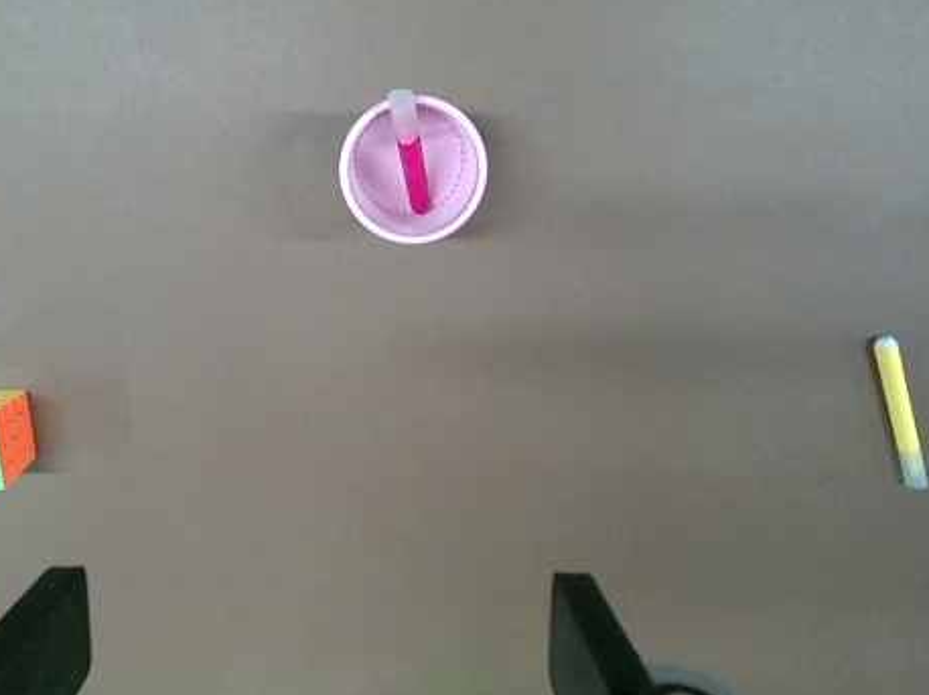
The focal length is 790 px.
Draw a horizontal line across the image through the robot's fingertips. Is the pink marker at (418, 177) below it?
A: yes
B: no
B
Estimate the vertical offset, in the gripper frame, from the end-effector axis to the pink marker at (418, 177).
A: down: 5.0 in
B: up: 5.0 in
B
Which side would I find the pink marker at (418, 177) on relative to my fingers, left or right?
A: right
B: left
A
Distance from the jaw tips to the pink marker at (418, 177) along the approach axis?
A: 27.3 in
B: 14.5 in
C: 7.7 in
B
